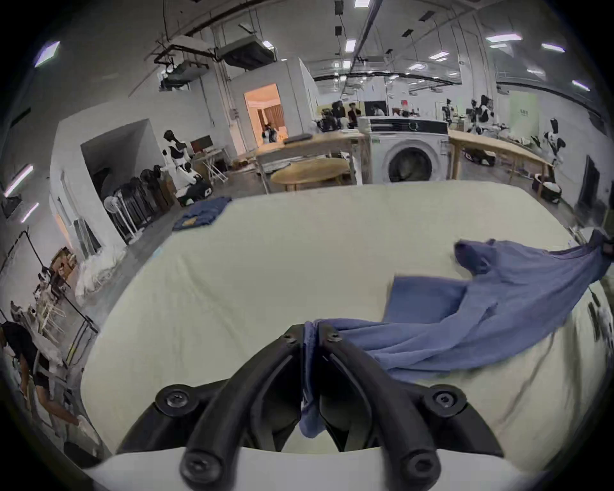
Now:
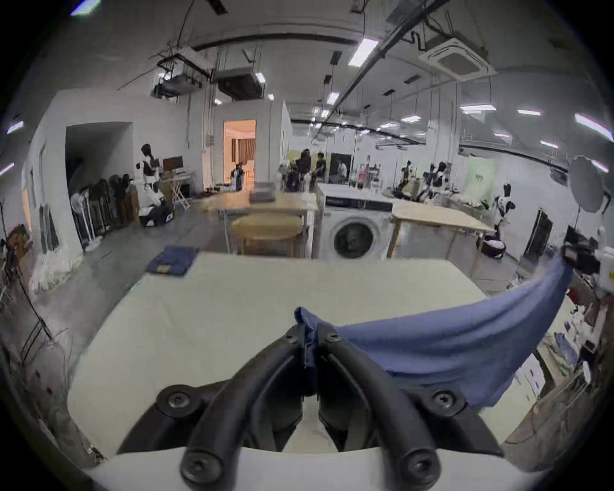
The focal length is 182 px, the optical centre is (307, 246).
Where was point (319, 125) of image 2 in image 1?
[344, 77]
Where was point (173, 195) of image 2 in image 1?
[209, 171]
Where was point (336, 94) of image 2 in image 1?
[352, 41]
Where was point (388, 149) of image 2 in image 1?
[422, 94]
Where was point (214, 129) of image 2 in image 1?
[235, 103]
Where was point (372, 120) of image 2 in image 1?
[399, 65]
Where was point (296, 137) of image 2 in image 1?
[324, 96]
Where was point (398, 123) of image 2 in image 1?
[427, 64]
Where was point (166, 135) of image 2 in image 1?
[187, 122]
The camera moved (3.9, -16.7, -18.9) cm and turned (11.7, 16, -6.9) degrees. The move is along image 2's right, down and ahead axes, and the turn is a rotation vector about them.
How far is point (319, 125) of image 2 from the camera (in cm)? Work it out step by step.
In image 1: (344, 77)
Lens distortion: too large to triangulate
Depth by eye: about 631.0 cm
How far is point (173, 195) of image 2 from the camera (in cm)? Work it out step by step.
In image 1: (209, 171)
Lens distortion: too large to triangulate
Depth by eye: about 345.9 cm
